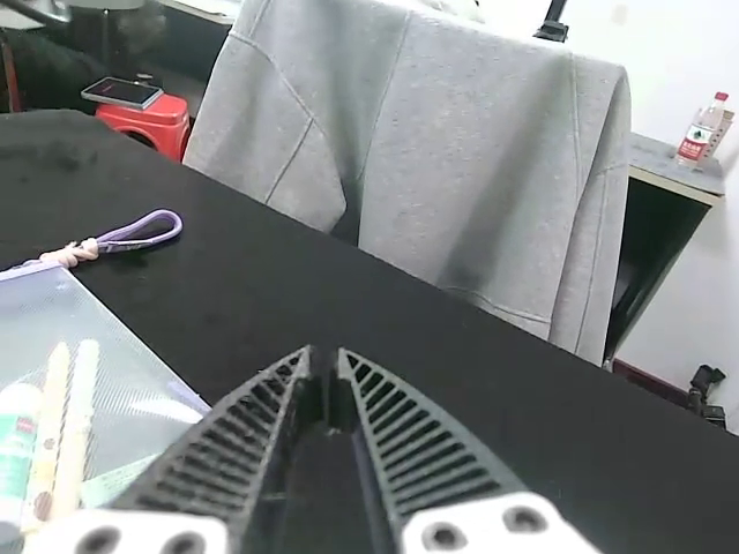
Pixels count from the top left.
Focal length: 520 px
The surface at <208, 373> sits 35 centimetres from the camera.
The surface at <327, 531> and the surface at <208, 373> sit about 13 centimetres from each other.
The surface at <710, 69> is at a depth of 136 centimetres.
